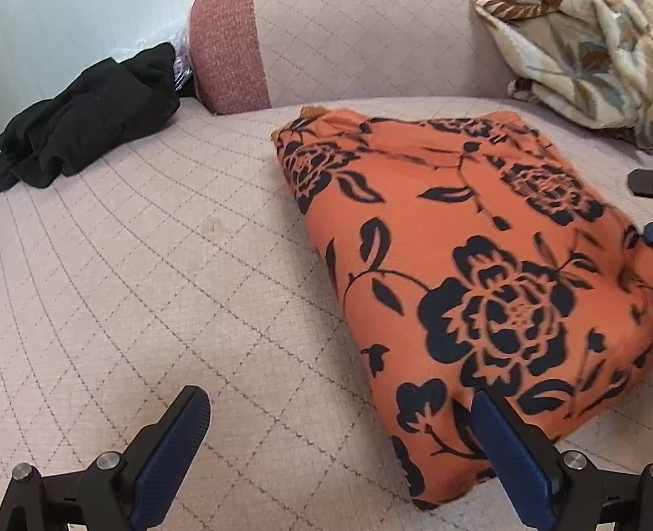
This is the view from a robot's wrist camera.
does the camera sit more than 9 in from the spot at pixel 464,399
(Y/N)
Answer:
N
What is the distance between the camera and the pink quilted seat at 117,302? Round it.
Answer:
0.20 m
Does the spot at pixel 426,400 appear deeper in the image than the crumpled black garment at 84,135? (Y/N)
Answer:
N
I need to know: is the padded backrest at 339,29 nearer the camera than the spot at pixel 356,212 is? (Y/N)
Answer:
N
